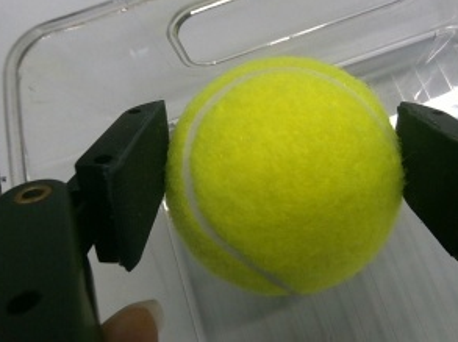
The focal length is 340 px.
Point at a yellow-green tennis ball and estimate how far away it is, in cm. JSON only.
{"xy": [285, 166], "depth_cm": 8.3}
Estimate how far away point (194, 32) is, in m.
0.163
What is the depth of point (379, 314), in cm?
12.3
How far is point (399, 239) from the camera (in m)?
0.130
